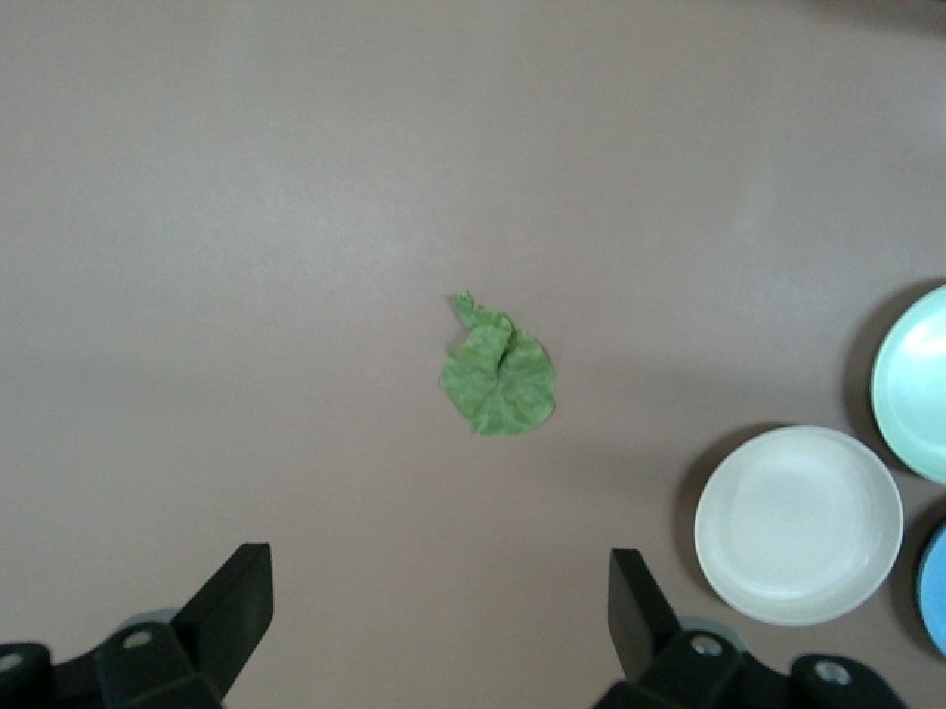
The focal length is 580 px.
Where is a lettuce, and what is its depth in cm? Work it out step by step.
Position in the image: (498, 384)
Opposite edges: (498, 312), (498, 435)
Apparent size = 435 - 312 = 123 px
Physical size ≈ 12.2 cm
Depth = focal length * physical size / apparent size = 580 * 12.2 / 123 = 57.5 cm
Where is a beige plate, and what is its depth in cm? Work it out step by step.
Position in the image: (798, 523)
Opposite edges: (724, 601), (872, 452)
Apparent size = sqrt((872 - 724)^2 + (601 - 452)^2) = 210 px
Physical size ≈ 20.1 cm
Depth = focal length * physical size / apparent size = 580 * 20.1 / 210 = 55.5 cm
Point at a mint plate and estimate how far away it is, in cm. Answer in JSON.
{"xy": [917, 384], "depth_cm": 54.3}
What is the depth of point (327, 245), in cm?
56.1
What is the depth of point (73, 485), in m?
0.597
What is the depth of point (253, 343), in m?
0.574
